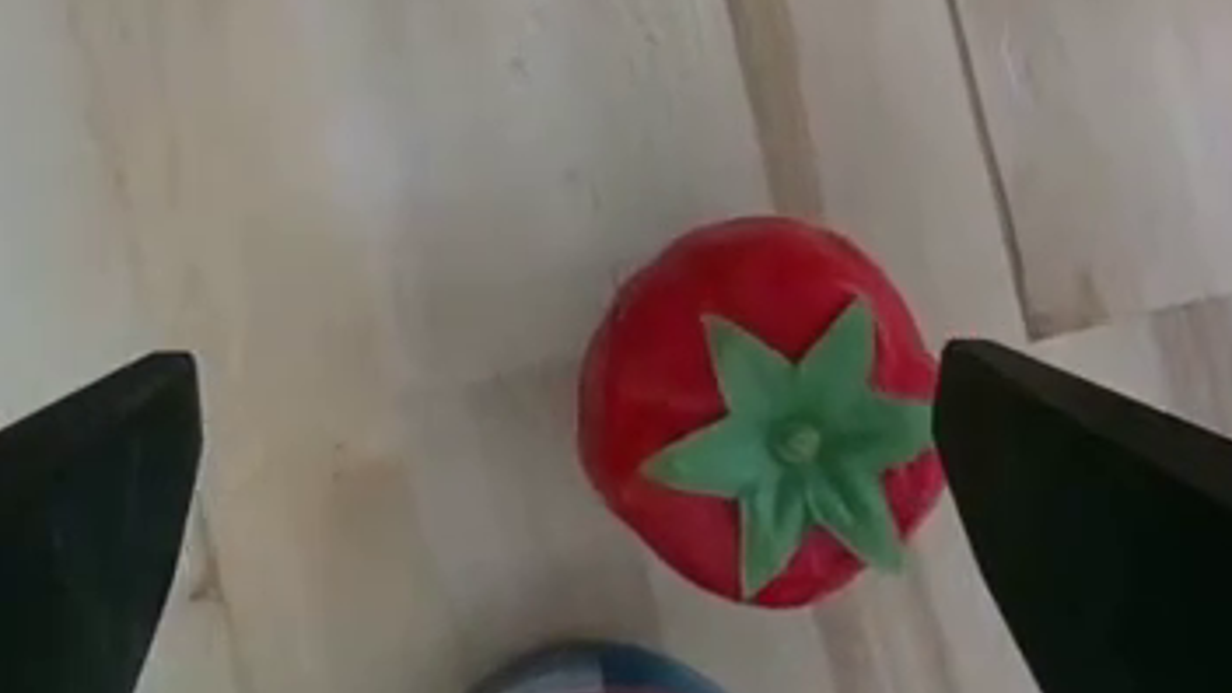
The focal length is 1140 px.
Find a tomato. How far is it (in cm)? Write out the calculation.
Position in the image: (771, 407)
Edges: (761, 218), (761, 607)
Apparent size = 607 - 218 = 389 px
Real size ≈ 6.3 cm
Distance = focal length × real size / apparent size = 1140 × 6.3 / 389 = 18.5 cm
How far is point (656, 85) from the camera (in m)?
0.235
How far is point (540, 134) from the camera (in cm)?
23.6
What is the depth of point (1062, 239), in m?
0.232
